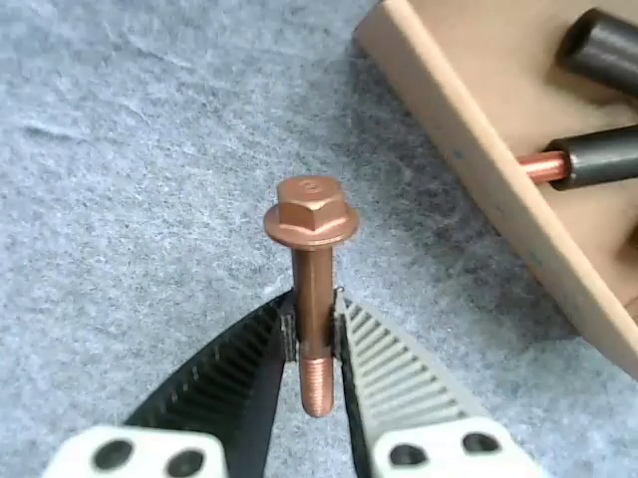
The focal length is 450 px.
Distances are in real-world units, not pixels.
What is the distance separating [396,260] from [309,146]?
0.05 meters

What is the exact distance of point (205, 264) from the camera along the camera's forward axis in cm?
16.6

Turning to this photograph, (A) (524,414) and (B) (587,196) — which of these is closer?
(B) (587,196)

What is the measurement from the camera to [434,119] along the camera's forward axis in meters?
0.13

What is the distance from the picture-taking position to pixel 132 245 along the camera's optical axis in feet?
0.53

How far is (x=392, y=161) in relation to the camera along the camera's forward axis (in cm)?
15.7

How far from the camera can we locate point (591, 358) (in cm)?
18.8

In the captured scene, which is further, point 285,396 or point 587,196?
point 285,396

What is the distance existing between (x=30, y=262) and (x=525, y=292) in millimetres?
185

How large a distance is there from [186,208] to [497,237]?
4.51 inches

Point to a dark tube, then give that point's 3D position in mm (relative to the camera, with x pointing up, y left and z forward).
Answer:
(598, 153), at (27, -88, 141)

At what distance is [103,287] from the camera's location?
0.544ft

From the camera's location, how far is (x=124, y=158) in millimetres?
153

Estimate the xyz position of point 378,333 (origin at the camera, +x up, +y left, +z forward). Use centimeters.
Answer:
(-2.3, -1.5, 11.0)

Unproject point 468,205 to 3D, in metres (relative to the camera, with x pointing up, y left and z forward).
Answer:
(0.013, -0.054, 0.164)

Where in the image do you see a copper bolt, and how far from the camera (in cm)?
[311,222], 9.9 cm

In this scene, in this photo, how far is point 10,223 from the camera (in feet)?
0.52

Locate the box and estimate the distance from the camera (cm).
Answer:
[478,169], 12.7 cm

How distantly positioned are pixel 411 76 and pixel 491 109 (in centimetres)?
4.7
